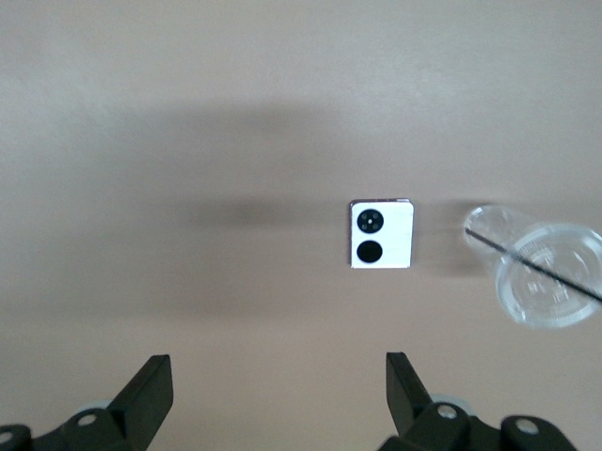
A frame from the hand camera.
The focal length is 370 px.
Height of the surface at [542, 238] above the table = 5.1 inches
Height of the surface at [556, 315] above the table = 5.5 inches
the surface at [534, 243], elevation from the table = 5.0 inches
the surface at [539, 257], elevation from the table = 4.9 inches
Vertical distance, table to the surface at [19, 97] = 0.0 inches
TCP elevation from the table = 11.8 inches
